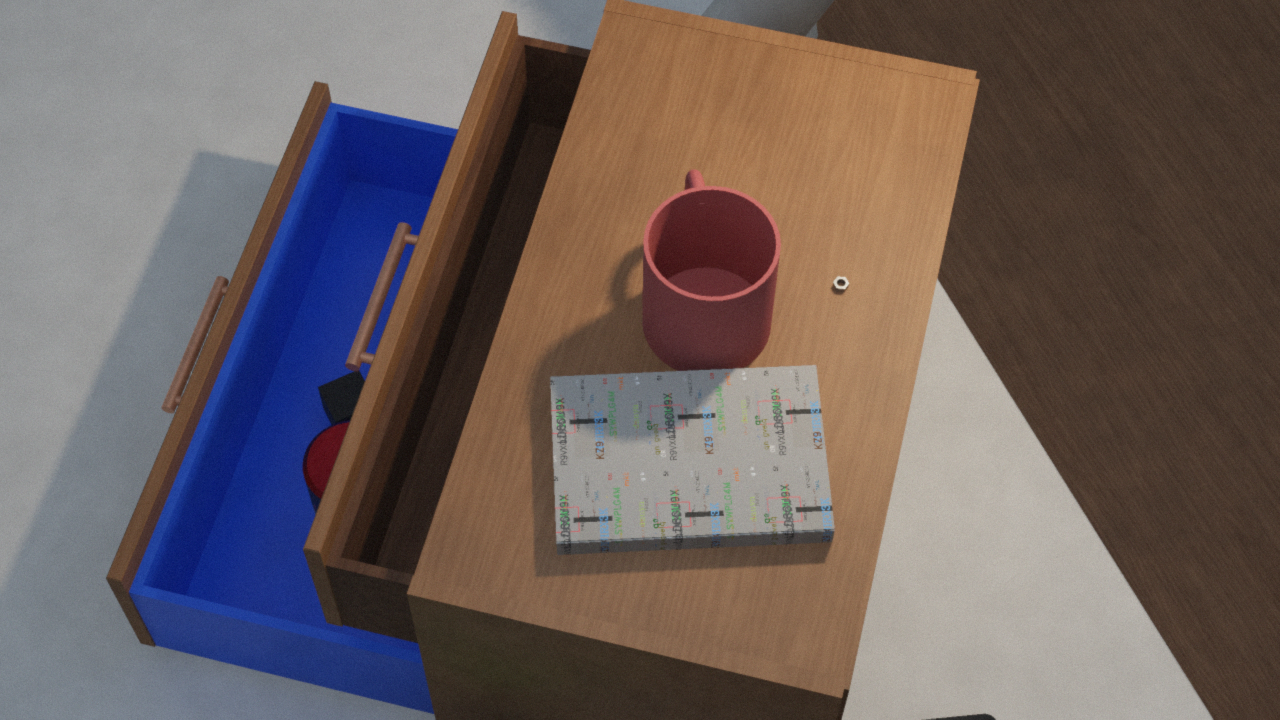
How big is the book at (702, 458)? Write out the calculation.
True span ≈ 17.9 cm
Opposite edges: (554, 465), (825, 453)
Span in the image = sqrt((825 - 554)^2 + (465 - 453)^2) = 271 px
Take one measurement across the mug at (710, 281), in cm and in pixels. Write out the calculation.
True span ≈ 12.3 cm
Opposite edges: (710, 369), (712, 186)
Span in the image = sqrt((712 - 710)^2 + (369 - 186)^2) = 183 px
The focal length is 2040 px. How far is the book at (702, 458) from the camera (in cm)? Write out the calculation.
Depth = focal length * true span / span in the image = 2040 * 17.9 / 271 = 134.7 cm
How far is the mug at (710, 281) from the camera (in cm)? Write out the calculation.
Depth = focal length * true span / span in the image = 2040 * 12.3 / 183 = 137.1 cm
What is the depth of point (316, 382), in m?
1.709
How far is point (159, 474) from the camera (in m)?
1.526
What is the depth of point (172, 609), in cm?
151.1
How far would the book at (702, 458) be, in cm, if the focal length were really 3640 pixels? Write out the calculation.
Depth = focal length * true span / span in the image = 3640 * 17.9 / 271 = 240.4 cm
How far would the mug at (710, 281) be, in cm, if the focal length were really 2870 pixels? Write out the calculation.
Depth = focal length * true span / span in the image = 2870 * 12.3 / 183 = 192.9 cm
